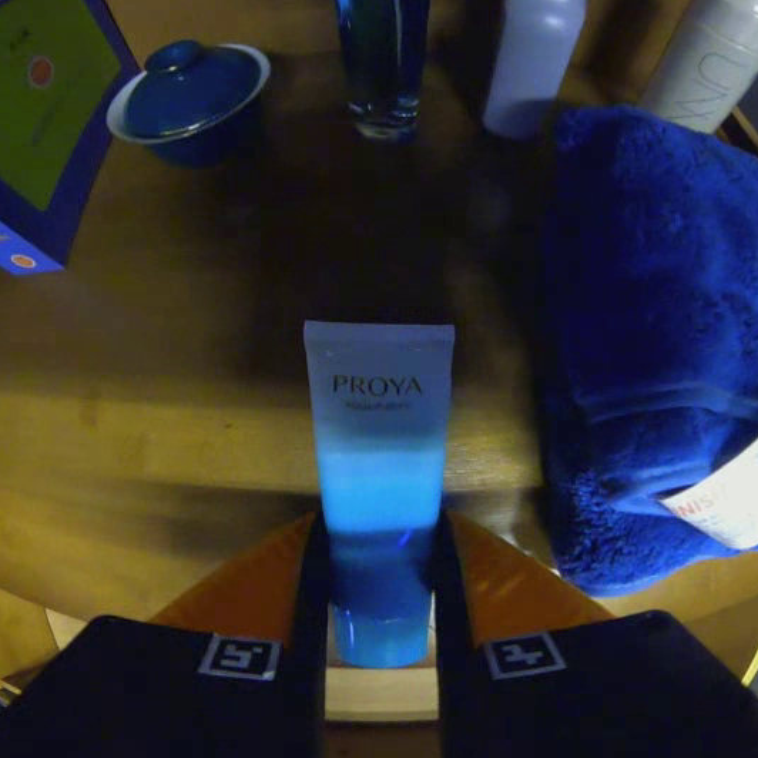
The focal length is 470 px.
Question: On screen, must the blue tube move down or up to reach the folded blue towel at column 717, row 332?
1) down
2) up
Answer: 2

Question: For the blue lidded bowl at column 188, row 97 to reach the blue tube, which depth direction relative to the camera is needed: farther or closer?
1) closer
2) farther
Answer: 1

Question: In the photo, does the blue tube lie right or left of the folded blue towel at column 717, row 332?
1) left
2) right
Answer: 1

